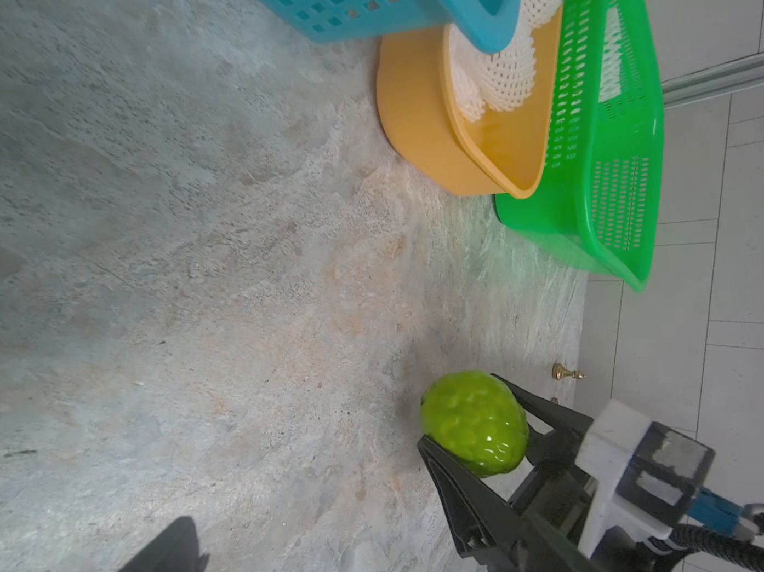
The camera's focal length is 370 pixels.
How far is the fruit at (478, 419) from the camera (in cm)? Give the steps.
Actual size ~ 5.9 cm
Opposite edges: (452, 453), (506, 385)
Size in the image = sqrt((506 - 452)**2 + (453 - 385)**2) = 87 px
Distance = focal length * actual size / size in the image = 370 * 5.9 / 87 = 25.1 cm
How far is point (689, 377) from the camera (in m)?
0.598
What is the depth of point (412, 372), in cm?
30.3
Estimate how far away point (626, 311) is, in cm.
66.3
